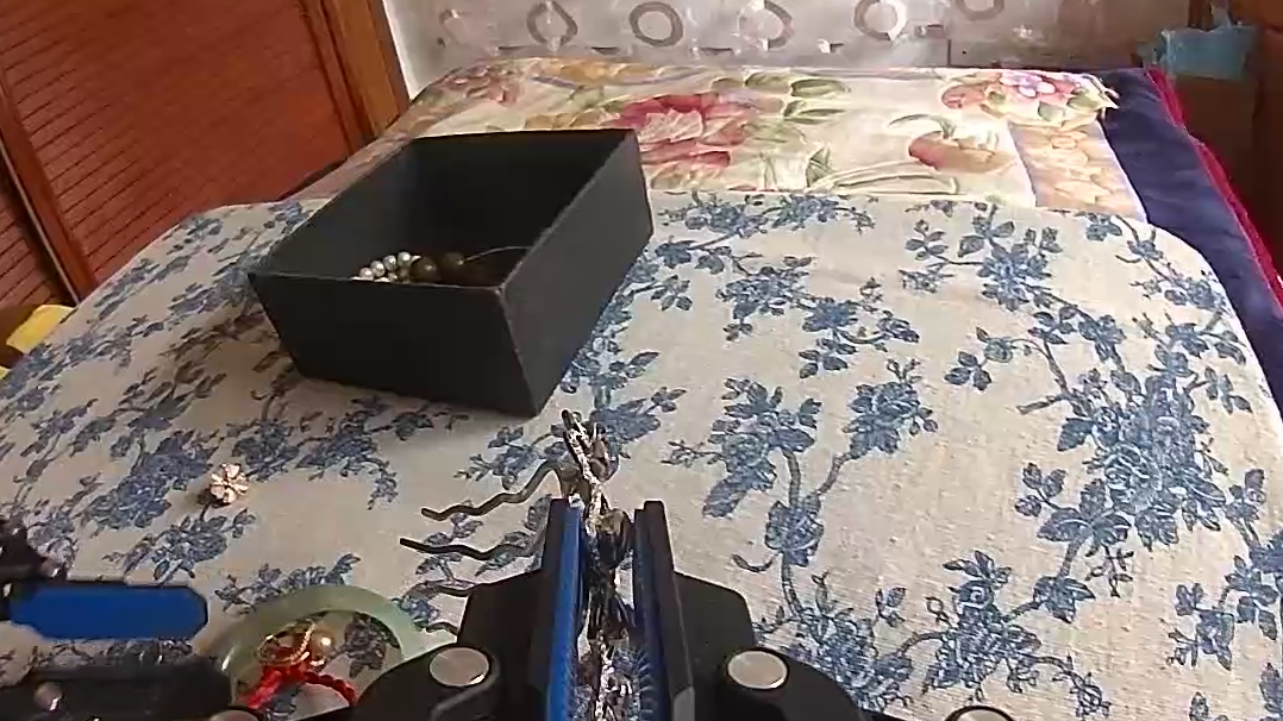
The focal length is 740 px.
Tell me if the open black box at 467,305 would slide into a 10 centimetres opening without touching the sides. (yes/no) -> No.
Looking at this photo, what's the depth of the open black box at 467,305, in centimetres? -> About 23.6 centimetres from the camera.
